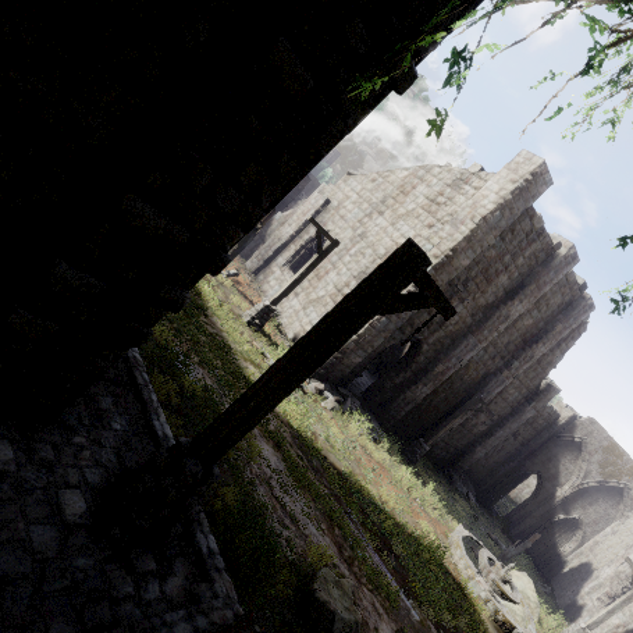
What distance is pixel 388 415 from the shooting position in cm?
2150

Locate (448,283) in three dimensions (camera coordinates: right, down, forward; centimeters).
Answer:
(564, -141, 1843)

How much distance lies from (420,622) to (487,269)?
13746 mm

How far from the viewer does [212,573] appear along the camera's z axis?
5.80 m

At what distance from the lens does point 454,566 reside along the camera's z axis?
14.1 metres

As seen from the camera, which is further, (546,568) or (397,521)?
(546,568)

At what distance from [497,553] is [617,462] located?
13.7 meters

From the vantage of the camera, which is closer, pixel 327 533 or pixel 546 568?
pixel 327 533

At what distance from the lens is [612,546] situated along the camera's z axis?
2579 cm

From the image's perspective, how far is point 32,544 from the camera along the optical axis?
4.66 meters

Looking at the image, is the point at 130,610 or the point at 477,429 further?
the point at 477,429

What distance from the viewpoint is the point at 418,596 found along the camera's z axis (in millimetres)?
10917

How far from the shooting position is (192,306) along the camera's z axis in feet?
49.0

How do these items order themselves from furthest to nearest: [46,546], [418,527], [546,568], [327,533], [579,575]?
[546,568], [579,575], [418,527], [327,533], [46,546]

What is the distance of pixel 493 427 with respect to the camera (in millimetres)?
26597

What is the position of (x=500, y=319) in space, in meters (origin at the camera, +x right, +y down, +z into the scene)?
(8.71, 0.12, 20.20)

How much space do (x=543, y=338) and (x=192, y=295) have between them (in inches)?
688

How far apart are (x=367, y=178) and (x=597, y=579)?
26298 millimetres

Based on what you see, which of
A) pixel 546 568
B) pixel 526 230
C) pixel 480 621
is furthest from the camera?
pixel 546 568

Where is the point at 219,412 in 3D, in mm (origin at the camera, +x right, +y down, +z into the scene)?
(-2246, 2277, 10702)

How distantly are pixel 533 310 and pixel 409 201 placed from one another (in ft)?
27.2

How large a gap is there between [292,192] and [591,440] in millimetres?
26227

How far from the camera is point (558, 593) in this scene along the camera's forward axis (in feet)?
84.8
